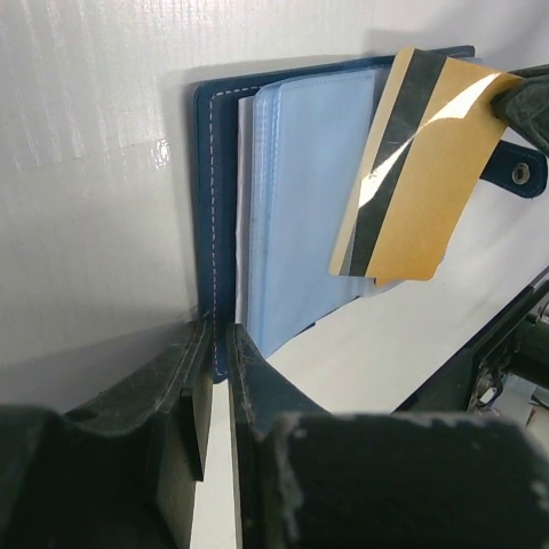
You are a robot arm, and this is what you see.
Q: Estimate the real-world distance between the tan card near x=420, y=172 and the open card holder near x=301, y=219. (Unit: centimeters) Roughly is fine. Use a full sentence.
A: The 3D distance between the tan card and the open card holder comes to 6 cm.
Q: Determine the length of the tan card. (Unit: centimeters) Roughly is fine. Use a full sentence.
A: The physical length of the tan card comes to roughly 9 cm.
